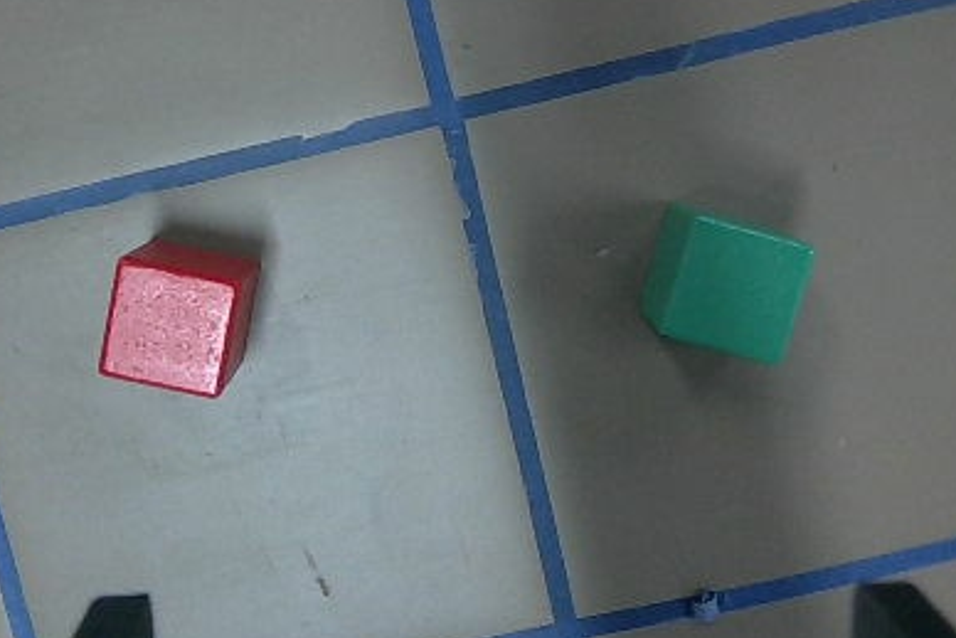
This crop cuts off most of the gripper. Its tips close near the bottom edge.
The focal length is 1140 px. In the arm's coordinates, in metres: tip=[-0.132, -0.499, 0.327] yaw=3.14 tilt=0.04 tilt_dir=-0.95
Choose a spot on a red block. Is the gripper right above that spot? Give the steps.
Red block: at (178, 323)
Spot straight below the gripper: (458, 274)
Error right in the picture: about -0.110 m
Error up in the picture: about -0.010 m
Picture right, in the arm's axes = (cos(yaw), sin(yaw)) = (cos(3.14), sin(3.14)) = (-1.000, 0.002)
Picture up, in the arm's axes = (-sin(yaw), cos(yaw)) = (-0.002, -1.000)
Move = error right * picture right + error up * picture up = -0.110 * (-1.000, 0.002) + (-0.010) * (-0.002, -1.000) = (0.110, 0.010) m
Goal = tip + move = (-0.132, -0.499) + (0.110, 0.010) = (-0.022, -0.489) m
Distance to move = sqrt(0.110^2 + 0.010^2) = 0.110 m
Lined up (within 0.02 m)? 0.110 >= 0.02, so no
